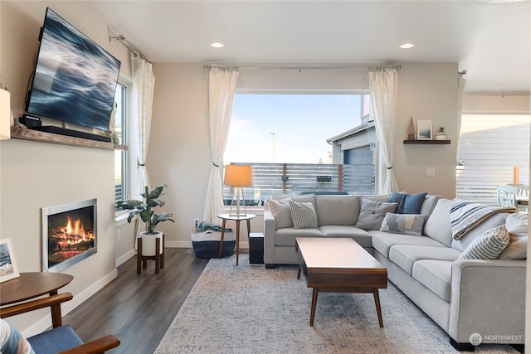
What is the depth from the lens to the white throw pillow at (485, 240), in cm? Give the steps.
Opposite edges: (458, 259), (510, 237)
Real span across the line of sight ~ 39.6 cm
Span in pixels = sqrt((510 - 458)**2 + (259 - 237)**2) = 56 px
Focal length ~ 320 px
Distance from the camera = focal length * real span / span in pixels = 320 * 39.6 / 56 = 226.3 cm
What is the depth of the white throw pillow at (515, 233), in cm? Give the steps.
Opposite edges: (515, 213), (512, 259)
Real span across the line of sight ~ 32.5 cm
Span in pixels = sqrt((515 - 512)**2 + (259 - 213)**2) = 46 px
Distance from the camera = focal length * real span / span in pixels = 320 * 32.5 / 46 = 226.1 cm
